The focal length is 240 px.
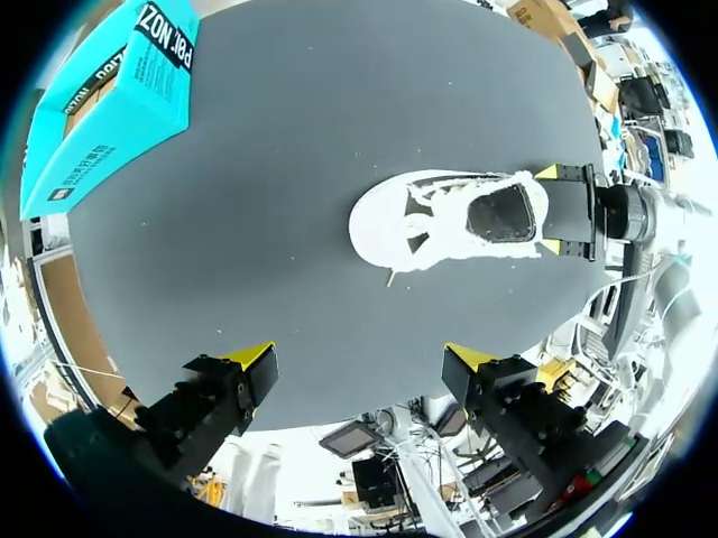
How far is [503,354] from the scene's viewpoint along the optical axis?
35.3 centimetres

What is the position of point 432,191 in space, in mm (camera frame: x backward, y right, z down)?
(-202, 64, -65)

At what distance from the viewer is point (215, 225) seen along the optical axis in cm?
23.4

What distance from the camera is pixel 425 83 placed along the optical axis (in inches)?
9.01

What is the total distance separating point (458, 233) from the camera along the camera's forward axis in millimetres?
192

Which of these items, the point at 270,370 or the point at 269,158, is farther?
the point at 269,158

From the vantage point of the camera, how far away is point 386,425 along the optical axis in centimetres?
100.0

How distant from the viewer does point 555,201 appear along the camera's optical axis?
299 mm

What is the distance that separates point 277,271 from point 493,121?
0.350 meters

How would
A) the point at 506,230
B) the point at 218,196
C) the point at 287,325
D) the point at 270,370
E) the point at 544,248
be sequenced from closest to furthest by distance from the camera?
the point at 270,370 < the point at 506,230 < the point at 218,196 < the point at 287,325 < the point at 544,248

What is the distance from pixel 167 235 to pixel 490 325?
480 millimetres

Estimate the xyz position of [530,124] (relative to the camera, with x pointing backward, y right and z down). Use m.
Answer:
(-0.261, 0.272, -0.223)

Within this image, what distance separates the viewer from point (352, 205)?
0.254 m

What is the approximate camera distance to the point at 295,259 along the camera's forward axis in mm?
258

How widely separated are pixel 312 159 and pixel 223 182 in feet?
0.343

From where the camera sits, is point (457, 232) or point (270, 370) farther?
point (457, 232)

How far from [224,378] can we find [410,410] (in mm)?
1312

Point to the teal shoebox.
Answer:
(111,100)
